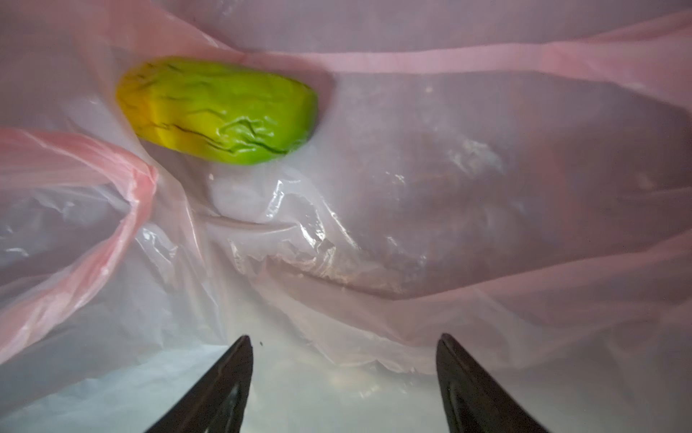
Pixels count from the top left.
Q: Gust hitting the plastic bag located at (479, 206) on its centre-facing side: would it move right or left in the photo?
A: right
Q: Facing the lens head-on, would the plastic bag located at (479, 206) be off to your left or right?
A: left
